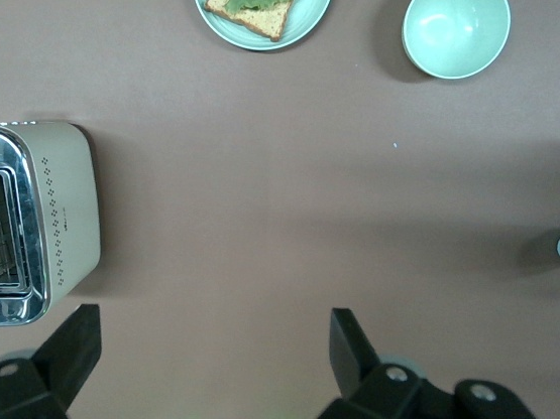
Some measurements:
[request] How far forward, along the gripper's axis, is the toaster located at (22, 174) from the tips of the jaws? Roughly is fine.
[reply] Approximately 29 centimetres.
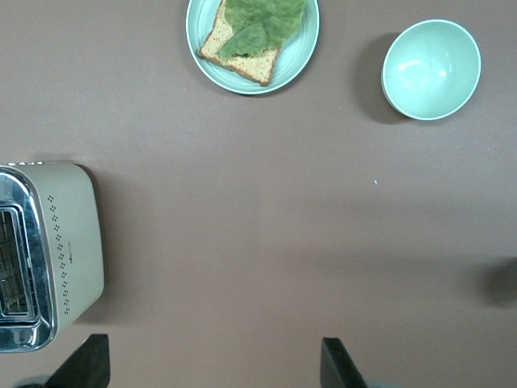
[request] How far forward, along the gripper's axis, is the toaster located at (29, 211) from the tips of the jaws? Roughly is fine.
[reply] Approximately 28 centimetres.
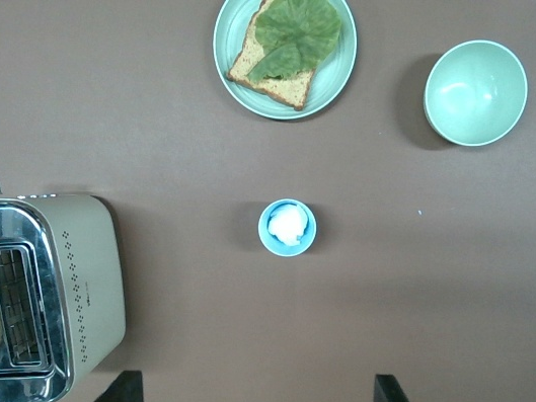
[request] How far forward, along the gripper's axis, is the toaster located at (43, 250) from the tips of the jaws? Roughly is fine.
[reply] Approximately 27 centimetres.
